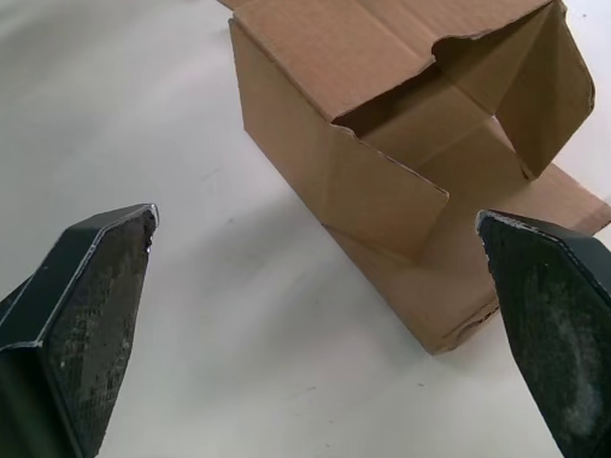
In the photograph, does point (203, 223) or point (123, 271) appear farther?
point (203, 223)

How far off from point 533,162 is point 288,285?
0.12m

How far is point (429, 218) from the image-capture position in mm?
159

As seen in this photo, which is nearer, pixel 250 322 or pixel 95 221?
pixel 95 221

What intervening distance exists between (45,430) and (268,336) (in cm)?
10.9

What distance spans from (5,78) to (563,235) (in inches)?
10.27

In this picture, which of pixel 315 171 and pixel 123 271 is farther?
pixel 315 171

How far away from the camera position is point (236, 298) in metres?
0.17

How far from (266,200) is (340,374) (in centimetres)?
7.5

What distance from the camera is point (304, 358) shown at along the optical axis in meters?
0.16

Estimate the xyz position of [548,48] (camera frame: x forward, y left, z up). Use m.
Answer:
(0.171, -0.089, 0.066)

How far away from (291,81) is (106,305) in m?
0.11

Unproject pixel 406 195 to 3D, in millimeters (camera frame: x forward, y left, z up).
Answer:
(155, -33, 11)

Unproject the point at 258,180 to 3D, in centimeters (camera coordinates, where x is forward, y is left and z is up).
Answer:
(19.9, 2.0, 2.1)

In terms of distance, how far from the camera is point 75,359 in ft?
0.21

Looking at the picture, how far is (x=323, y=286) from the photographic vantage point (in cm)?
17.5

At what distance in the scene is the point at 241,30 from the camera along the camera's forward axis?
0.17 metres

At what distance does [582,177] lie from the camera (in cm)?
20.1

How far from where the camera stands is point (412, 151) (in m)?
0.21

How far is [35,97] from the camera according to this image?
0.733 ft

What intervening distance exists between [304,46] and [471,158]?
93mm
